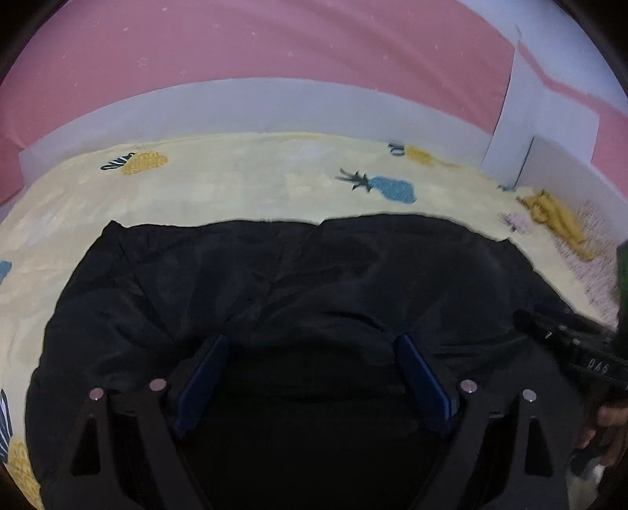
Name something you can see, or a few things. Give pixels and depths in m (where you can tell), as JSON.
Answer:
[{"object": "black garment", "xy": [294, 283], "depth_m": 0.144}, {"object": "yellow cloth", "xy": [557, 220]}, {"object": "bed", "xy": [243, 184], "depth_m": 0.368}]

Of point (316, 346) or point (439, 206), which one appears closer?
point (316, 346)

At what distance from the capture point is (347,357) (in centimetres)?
12.2

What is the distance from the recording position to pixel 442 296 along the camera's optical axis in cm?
14.5

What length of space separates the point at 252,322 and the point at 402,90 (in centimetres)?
70.9

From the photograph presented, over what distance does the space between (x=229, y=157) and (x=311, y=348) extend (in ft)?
1.450

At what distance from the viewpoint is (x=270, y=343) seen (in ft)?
0.404

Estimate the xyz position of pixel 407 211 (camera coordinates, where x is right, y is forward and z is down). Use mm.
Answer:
(170, 400, -101)

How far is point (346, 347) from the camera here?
4.85 inches

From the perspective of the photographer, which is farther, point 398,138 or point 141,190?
point 398,138

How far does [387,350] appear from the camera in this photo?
12.4 cm

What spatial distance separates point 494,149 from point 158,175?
1.110m

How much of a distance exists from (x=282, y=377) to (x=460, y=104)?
0.890 metres

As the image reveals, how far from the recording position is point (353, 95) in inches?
19.84

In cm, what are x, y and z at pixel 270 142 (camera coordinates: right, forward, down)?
(-9.5, 49.8, -28.8)

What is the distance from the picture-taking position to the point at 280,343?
0.124 meters

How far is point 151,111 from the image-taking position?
0.399 m

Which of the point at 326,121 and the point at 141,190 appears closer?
the point at 141,190
